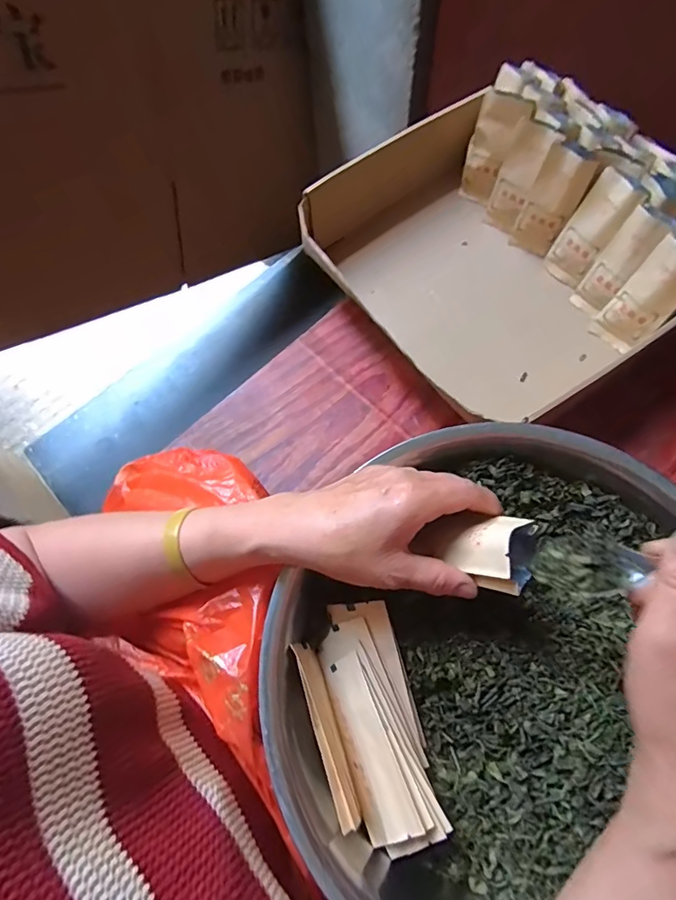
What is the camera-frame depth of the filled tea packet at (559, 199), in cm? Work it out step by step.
Edge pixels: (581, 147), (528, 252)
Real span parallel to the image plane ≈ 12.3 cm
Span in the image = √((581 - 528)² + (252 - 147)²) = 118 px
Focal length ≈ 480 px
Depth = focal length × real span / span in the image = 480 × 12.3 / 118 = 50.0 cm
